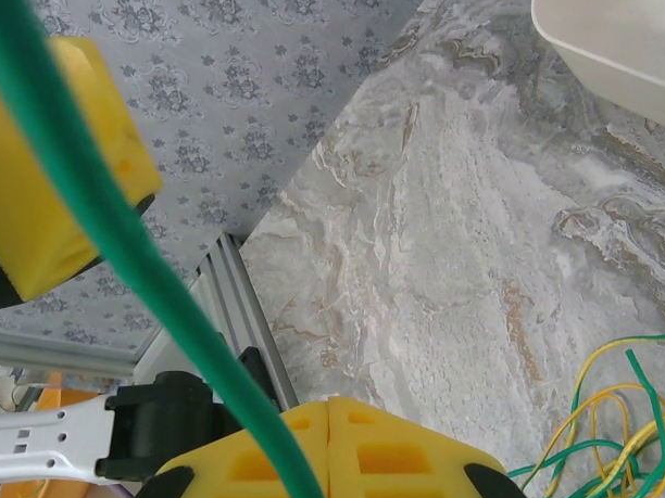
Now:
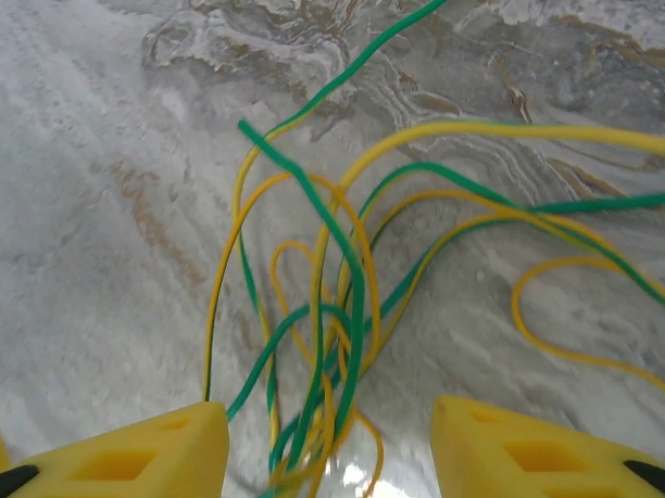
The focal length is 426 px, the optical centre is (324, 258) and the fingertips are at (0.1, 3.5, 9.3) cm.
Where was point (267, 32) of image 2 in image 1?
[656, 255]
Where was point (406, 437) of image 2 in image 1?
out of view
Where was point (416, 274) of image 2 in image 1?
out of view
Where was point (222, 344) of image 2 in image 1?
[535, 422]
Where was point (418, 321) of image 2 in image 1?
out of view
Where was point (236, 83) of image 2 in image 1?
[616, 276]
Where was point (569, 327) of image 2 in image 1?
out of view
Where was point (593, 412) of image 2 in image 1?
out of view
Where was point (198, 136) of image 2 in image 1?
[573, 294]
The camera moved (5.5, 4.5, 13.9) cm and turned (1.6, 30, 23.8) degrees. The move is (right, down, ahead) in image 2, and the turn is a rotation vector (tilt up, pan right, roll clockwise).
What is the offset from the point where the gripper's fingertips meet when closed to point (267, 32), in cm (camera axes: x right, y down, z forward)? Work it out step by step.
Match in image 1: (656, 255)
Lens distortion: small
Corrected for the turn = (656, 255) rotated by (-1.6, -30, -23.8) degrees = (368, 200)
Disparity in y = 200 − 32 = 168 px
Pixels from centre = 200 − 258 = -58 px
Depth = (focal length × move down − pixels from centre × move ahead) ÷ disparity = (426 × 4.5 − (-58) × 13.9) ÷ 168 = (1917 − (-806.2)) ÷ 168 = 2723.2 ÷ 168 = 16.2 cm
Right of the camera = (x − centre x) × depth ÷ focal length = (267 − 324) × 16.2 ÷ 426 = -2.2 cm
Down from the camera = (y − centre y) × depth ÷ focal length = (32 − 258) × 16.2 ÷ 426 = -8.6 cm
From the fingertips = (right, down, depth) − fingertips = (-2.2, -8.6, 16.2) − (0.1, 3.5, 9.3) = (-2.3, -12.1, 6.9) cm
Between the fingers? no
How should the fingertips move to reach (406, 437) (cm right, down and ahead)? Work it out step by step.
Match in image 1: out of view, so can't triangulate
Depth by eye ≈ 12.9 cm
Right of the camera = (x − centre x) × depth ÷ focal length = (406 − 324) × 12.9 ÷ 426 = 2.5 cm
Down from the camera = (y − centre y) × depth ÷ focal length = (437 − 258) × 12.9 ÷ 426 = 5.4 cm
From the fingertips = (right, down, depth) − fingertips = (2.5, 5.4, 12.9) − (0.1, 3.5, 9.3) = (2.4, 1.9, 3.6) cm
Between the fingers? no
